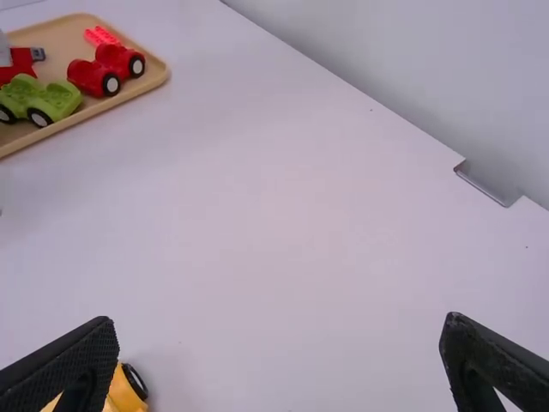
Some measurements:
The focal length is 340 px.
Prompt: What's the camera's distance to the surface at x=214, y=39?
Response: The camera is 53.4 cm from the surface at x=214, y=39.

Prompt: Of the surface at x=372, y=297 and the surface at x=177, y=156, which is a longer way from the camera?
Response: The surface at x=177, y=156, I'd say.

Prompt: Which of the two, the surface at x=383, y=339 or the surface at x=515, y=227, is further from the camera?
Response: The surface at x=515, y=227 is further away.

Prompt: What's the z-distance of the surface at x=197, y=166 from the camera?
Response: The surface at x=197, y=166 sits about 35.9 cm away.

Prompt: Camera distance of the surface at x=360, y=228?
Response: It's roughly 31.2 cm from the lens.

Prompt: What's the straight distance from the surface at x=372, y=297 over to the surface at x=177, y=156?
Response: About 24.5 cm apart.

